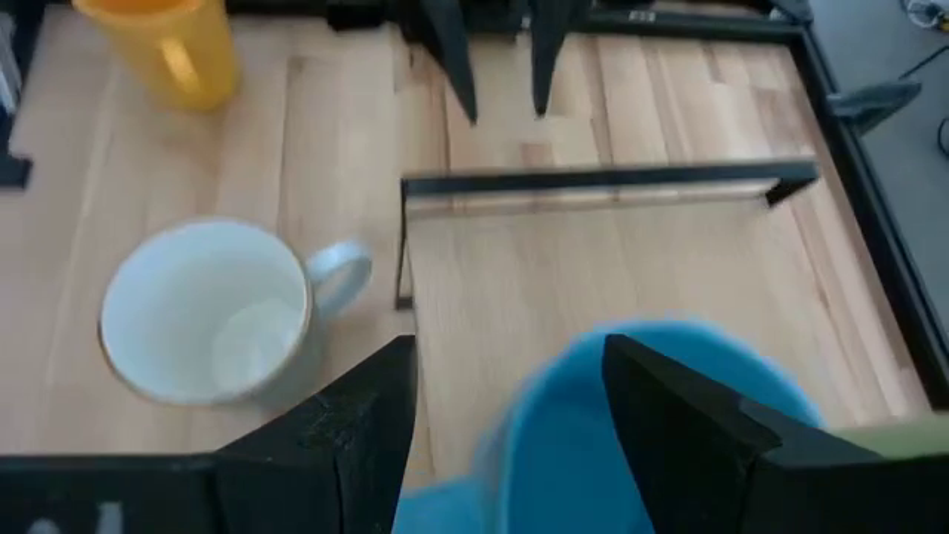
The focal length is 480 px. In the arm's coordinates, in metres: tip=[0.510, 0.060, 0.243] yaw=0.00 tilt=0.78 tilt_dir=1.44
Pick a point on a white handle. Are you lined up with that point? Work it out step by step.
White handle: pixel (344, 260)
Where the gripper would land if it went straight down: (468, 409)
Offset right in the image ≈ -0.063 m
Offset up in the image ≈ 0.083 m
Image right, in the arm's axes = (cos(yaw), sin(yaw)) = (cos(0.00), sin(0.00)) = (1.000, 0.000)
Image up, in the arm's axes = (-sin(yaw), cos(yaw)) = (0.000, 1.000)
Move = offset right × image right + offset up × image up = -0.063 × (1.000, 0.000) + 0.083 × (0.000, 1.000) = (-0.063, 0.083) m
Target = tip + move = (0.510, 0.060) + (-0.063, 0.083) = (0.447, 0.143) m
Length of the move = √((-0.063)² + 0.083²) = 0.104 m
Lined up (within 0.02 m)? 0.104 ≥ 0.02, so no
